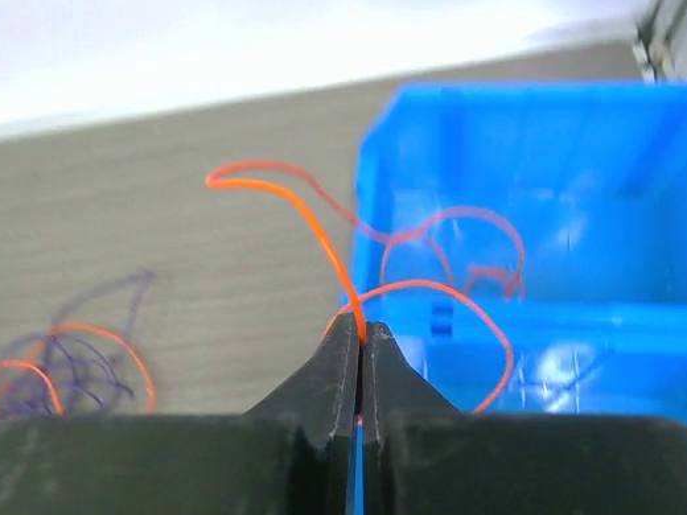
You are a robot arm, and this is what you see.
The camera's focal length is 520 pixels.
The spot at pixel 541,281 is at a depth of 14.6 inches.
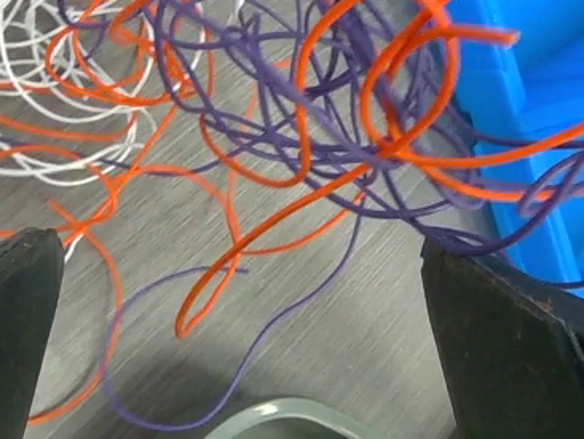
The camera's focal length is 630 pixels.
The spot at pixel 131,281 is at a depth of 11.6 inches.
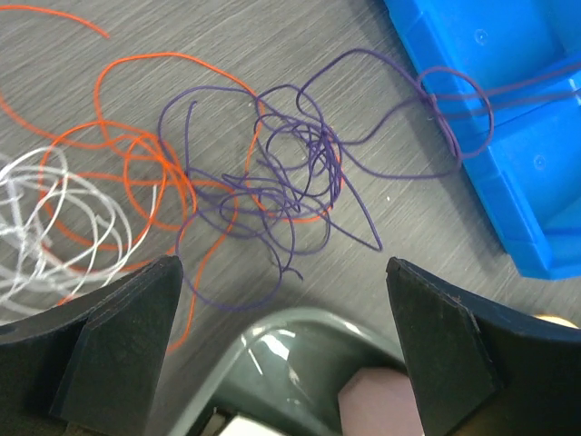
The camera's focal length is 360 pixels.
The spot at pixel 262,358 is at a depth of 11.4 inches.
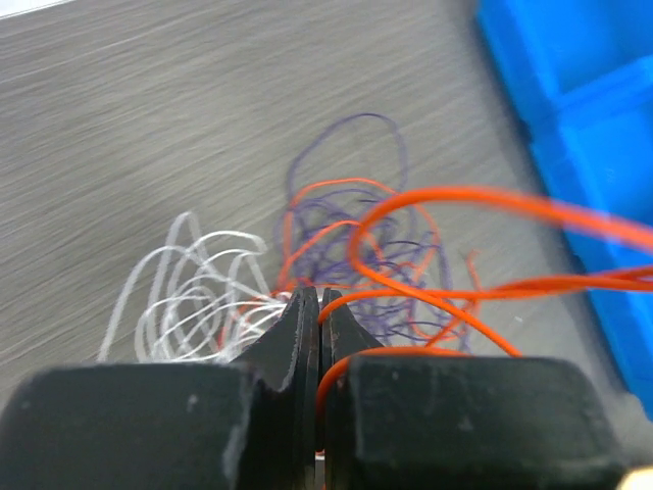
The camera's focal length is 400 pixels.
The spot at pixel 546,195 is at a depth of 16.3 inches.
